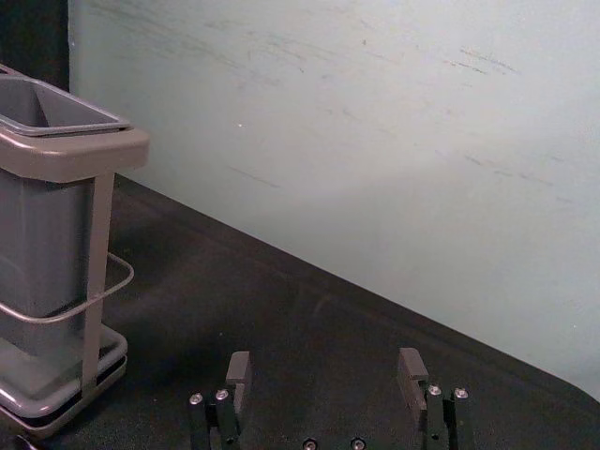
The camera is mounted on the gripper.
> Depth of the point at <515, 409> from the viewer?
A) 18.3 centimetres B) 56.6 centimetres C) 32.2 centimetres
C
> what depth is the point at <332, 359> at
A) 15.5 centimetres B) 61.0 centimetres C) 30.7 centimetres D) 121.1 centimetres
C
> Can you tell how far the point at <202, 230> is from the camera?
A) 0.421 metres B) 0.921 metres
A
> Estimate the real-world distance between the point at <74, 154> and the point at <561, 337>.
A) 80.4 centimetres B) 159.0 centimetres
A
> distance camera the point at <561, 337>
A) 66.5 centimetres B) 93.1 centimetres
A
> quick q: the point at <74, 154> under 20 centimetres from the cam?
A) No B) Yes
B
